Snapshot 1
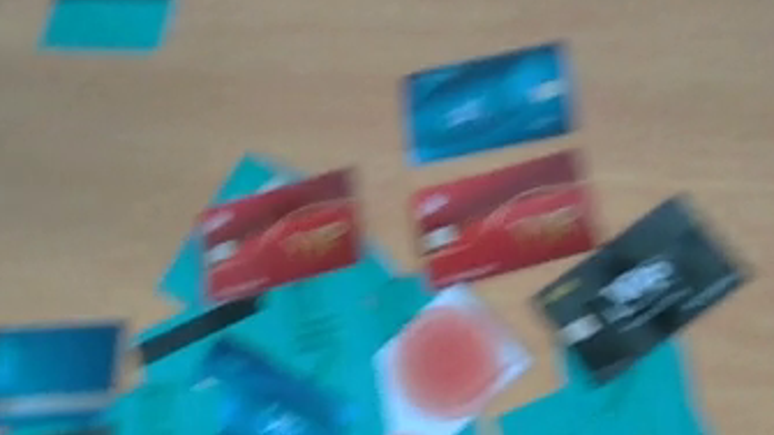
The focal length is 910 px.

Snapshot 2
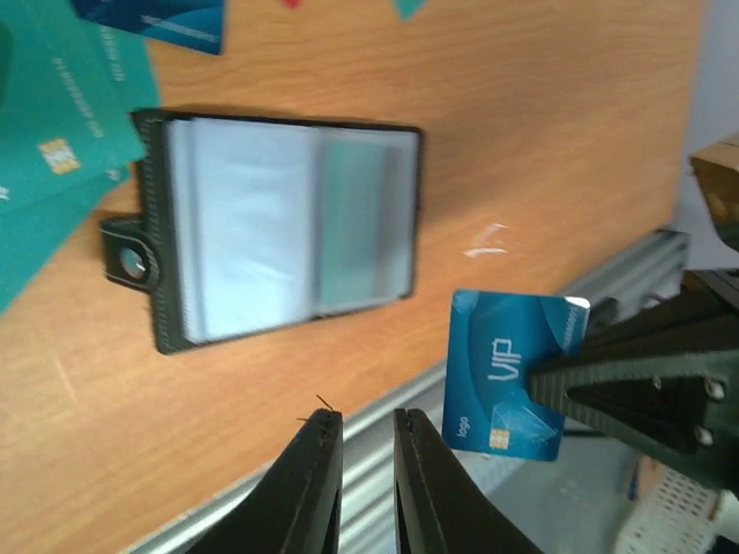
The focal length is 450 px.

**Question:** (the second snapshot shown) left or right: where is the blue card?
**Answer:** Right.

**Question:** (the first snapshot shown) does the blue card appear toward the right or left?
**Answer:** Right.

